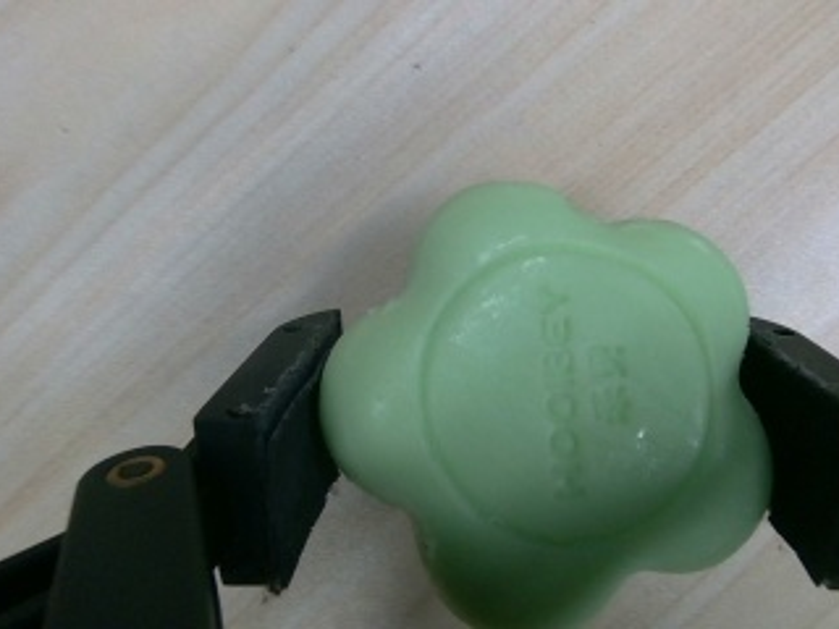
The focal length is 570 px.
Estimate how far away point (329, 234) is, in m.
0.115
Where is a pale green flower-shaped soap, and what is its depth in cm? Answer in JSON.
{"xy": [538, 415], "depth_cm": 7.1}
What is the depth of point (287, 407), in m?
0.070
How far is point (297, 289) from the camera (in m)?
0.115
